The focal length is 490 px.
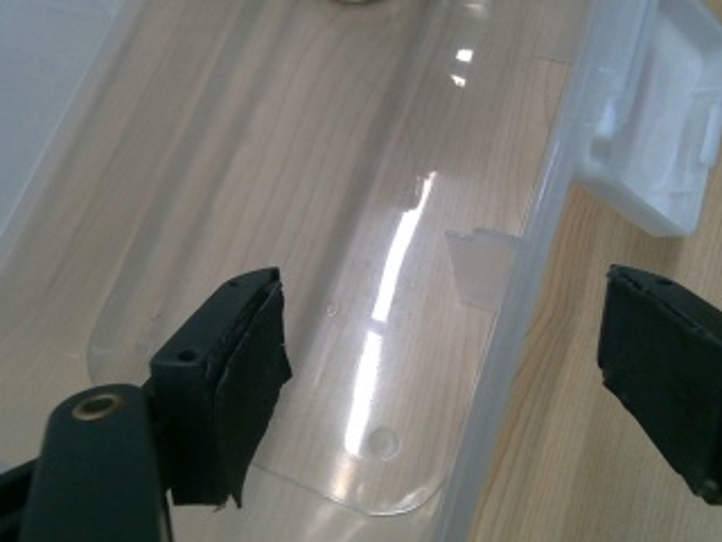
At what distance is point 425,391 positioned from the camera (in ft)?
0.653

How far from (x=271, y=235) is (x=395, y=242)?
5.9 cm

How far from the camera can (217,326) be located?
0.258 ft

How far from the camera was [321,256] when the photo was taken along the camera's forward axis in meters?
0.223

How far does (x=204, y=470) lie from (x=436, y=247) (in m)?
0.156

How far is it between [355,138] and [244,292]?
0.158m

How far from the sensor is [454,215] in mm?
214

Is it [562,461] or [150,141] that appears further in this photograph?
[150,141]

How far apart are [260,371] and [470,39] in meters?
0.206

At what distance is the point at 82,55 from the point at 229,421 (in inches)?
11.42

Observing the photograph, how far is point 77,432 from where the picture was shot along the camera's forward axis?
63mm

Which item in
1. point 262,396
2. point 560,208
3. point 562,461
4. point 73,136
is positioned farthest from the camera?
point 73,136

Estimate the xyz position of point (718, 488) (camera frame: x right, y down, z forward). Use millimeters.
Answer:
(53, 32, 68)

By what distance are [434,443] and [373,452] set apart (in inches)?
0.99

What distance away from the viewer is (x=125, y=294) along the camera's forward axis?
24.2cm

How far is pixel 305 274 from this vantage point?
0.223 meters

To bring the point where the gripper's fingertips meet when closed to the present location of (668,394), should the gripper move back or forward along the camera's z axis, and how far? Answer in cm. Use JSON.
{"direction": "back", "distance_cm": 3.5}

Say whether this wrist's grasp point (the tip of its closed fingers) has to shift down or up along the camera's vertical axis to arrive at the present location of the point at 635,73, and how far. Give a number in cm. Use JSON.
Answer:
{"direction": "up", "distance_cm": 6.7}

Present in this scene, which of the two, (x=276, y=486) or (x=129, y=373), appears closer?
(x=276, y=486)

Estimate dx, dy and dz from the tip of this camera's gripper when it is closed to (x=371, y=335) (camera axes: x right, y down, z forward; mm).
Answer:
(-12, 20, 97)

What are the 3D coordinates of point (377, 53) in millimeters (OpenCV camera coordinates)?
(9, -108, 242)

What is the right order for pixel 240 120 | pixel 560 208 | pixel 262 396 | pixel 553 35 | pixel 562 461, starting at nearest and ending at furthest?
pixel 262 396
pixel 562 461
pixel 560 208
pixel 553 35
pixel 240 120

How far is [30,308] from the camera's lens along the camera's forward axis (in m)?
0.252

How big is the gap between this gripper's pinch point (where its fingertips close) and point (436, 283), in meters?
0.097

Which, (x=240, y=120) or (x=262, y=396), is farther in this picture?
(x=240, y=120)

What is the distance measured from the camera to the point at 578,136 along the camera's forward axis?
0.127 meters

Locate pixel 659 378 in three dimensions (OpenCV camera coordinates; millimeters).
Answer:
(51, 18, 80)
